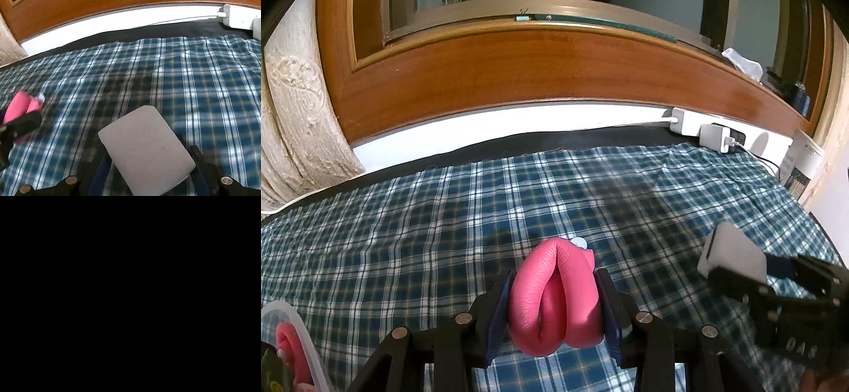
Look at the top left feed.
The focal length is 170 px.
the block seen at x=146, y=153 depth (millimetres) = 100
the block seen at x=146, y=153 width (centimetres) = 4.3
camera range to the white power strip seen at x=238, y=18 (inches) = 9.3
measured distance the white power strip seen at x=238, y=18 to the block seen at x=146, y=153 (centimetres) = 28.4
